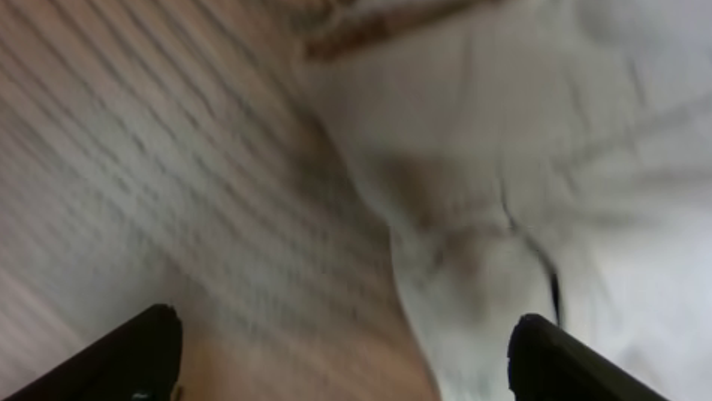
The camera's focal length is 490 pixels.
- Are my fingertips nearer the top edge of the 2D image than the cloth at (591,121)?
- No
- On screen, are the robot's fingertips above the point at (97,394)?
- Yes
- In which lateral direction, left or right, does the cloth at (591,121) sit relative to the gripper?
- Right
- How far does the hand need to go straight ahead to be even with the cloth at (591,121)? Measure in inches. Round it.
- Around 2 in
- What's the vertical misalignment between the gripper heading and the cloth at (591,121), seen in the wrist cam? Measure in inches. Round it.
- Up 1 in
